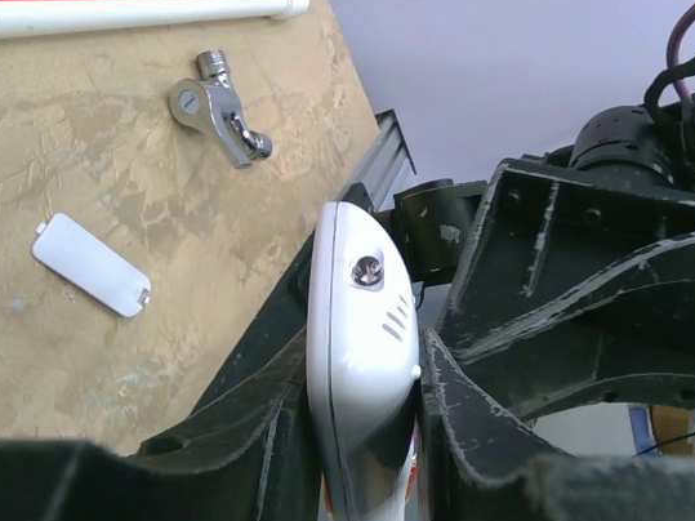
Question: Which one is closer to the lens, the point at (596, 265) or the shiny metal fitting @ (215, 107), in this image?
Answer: The point at (596, 265)

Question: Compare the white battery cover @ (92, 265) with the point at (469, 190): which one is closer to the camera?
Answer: The white battery cover @ (92, 265)

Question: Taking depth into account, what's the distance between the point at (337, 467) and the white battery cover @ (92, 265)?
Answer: Roughly 9.0 inches

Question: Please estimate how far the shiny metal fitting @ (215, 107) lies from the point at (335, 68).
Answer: Roughly 11.6 inches

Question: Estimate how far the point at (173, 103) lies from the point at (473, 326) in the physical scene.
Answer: Roughly 10.7 inches

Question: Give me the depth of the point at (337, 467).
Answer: Roughly 3.9 inches

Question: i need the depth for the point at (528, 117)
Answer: Roughly 28.2 inches

